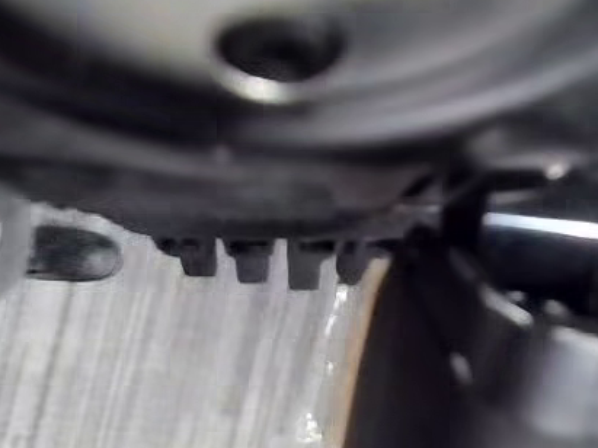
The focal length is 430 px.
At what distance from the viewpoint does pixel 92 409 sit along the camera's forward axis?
2.026 ft

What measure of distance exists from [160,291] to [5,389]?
248 millimetres

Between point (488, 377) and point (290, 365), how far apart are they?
78.1cm

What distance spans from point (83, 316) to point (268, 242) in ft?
1.945

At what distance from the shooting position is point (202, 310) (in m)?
0.684

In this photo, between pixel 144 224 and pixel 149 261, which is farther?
pixel 149 261

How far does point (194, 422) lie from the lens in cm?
70.1

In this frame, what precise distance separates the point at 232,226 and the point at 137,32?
0.132 feet

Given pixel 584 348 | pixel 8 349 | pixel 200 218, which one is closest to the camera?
pixel 584 348

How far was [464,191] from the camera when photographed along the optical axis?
57 mm

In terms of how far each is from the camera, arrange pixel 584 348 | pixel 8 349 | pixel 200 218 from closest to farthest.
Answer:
pixel 584 348
pixel 200 218
pixel 8 349

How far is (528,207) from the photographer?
5.4cm

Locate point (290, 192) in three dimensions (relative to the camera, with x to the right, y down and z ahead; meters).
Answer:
(-0.001, -0.004, 0.063)

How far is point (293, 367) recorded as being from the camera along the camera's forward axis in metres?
0.787

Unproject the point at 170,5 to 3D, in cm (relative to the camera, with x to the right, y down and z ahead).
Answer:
(-1.2, -2.0, 4.4)

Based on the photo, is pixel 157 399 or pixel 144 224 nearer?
pixel 144 224

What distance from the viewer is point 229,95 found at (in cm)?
4.9

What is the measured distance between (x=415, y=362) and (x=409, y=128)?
28 millimetres

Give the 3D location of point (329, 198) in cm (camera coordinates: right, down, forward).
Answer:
(0.4, -0.3, 6.4)

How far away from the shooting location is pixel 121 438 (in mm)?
644

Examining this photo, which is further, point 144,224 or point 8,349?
point 8,349

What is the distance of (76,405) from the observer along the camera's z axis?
1.989ft
